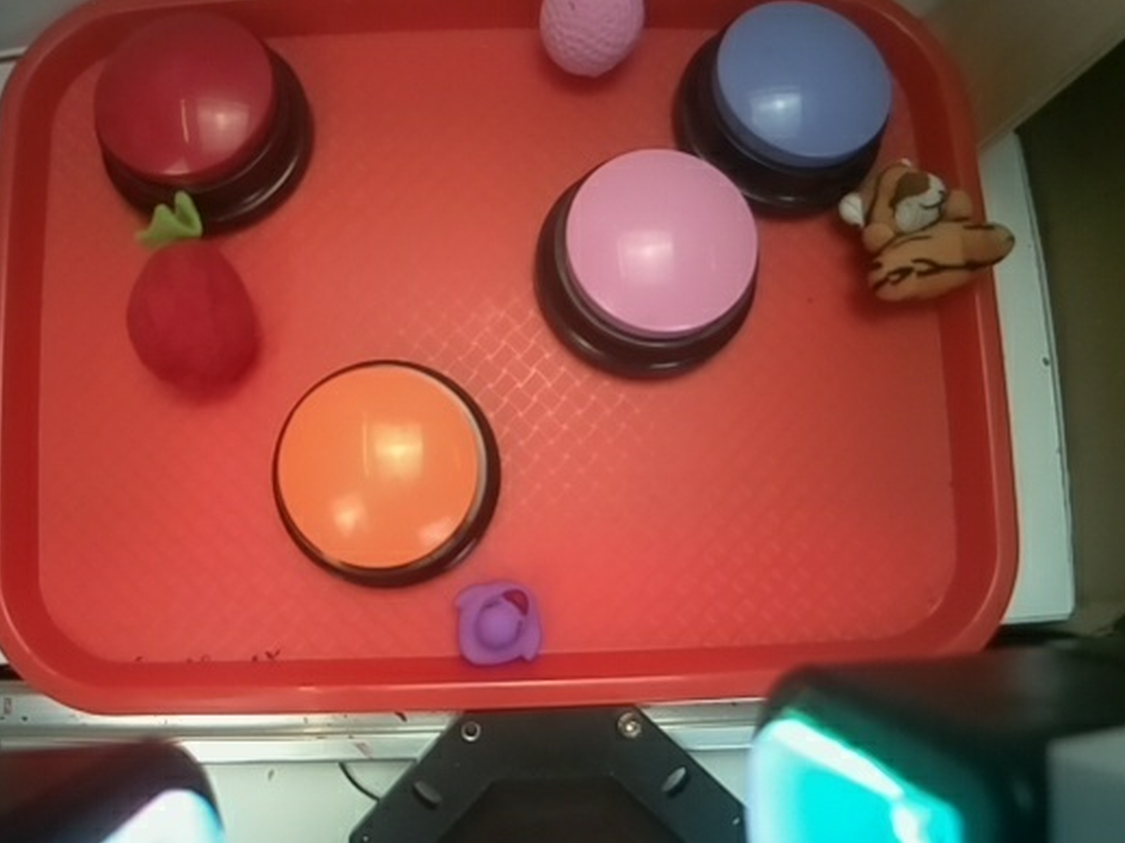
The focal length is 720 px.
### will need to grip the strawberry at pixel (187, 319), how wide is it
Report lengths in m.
0.045

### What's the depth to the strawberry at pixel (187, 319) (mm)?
249

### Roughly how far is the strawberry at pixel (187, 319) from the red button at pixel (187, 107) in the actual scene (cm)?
8.7

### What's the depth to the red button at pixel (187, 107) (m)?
0.260

